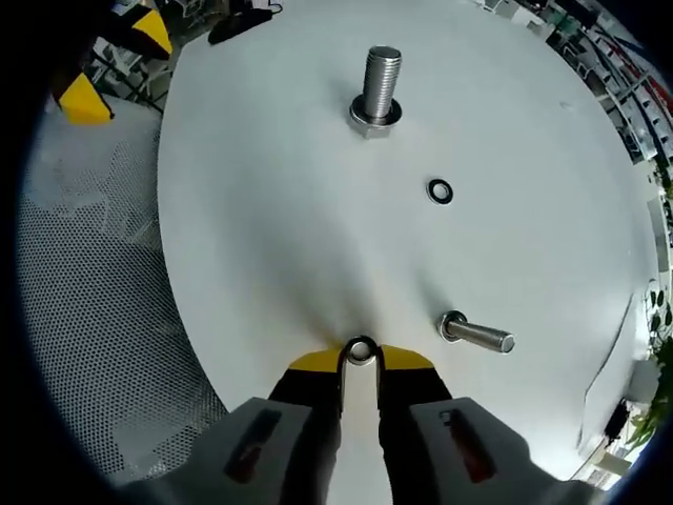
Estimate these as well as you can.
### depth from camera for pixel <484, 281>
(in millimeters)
The camera is 133 millimeters from pixel <484, 281>.

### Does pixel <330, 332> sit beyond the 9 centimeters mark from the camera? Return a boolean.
true

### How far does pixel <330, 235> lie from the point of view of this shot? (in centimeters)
About 13.4 centimeters.

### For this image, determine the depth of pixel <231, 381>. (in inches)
It's 4.5 inches away.

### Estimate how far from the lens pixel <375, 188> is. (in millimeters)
Looks like 140 millimeters.

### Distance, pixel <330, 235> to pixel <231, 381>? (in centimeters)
12.2 centimeters

